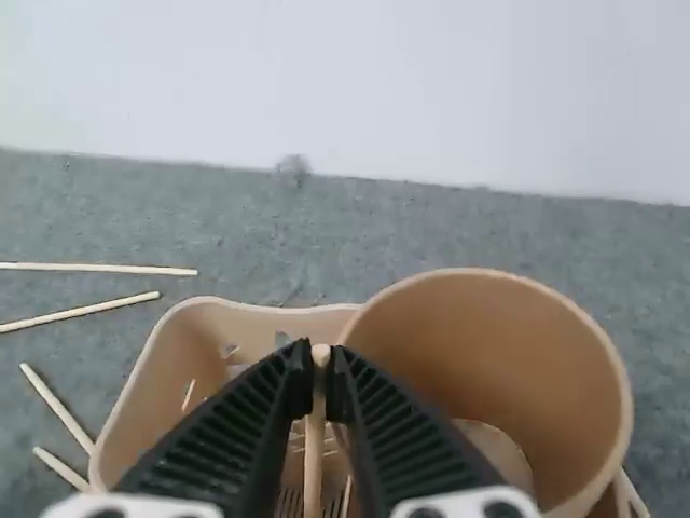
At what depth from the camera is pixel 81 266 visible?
0.451 m

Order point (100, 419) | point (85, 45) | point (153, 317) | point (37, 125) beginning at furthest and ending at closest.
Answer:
point (37, 125)
point (85, 45)
point (153, 317)
point (100, 419)

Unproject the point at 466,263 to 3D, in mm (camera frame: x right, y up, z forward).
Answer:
(102, -9, 394)

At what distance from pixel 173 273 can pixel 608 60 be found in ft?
1.277

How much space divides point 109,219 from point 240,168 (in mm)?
141

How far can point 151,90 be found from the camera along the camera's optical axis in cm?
50.2

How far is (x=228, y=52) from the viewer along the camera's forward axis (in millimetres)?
448

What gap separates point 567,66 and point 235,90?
293 millimetres

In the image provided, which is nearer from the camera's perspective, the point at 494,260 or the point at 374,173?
the point at 494,260

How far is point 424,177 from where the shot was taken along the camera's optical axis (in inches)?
19.10

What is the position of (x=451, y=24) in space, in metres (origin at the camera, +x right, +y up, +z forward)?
(0.086, 0.175, 0.377)

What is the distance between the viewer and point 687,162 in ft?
1.328

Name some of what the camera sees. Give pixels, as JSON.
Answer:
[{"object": "basket", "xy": [237, 313]}, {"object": "paper cup", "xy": [507, 344]}]

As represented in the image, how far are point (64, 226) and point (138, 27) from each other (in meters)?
0.208

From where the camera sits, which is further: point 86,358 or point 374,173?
point 374,173

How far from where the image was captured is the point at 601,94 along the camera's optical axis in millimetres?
387

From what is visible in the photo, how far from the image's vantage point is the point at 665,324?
0.325 metres

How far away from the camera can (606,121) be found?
40.0 cm
